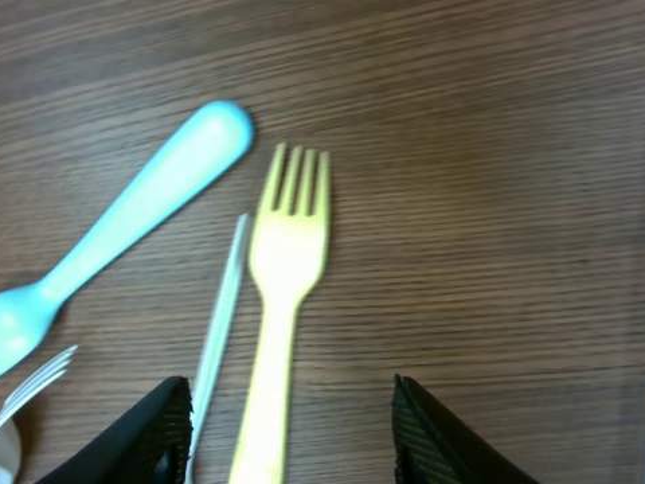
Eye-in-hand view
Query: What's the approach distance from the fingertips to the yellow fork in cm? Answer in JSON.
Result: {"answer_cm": 6.8}
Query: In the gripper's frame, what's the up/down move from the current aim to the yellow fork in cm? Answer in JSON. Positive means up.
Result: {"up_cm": 1.2}
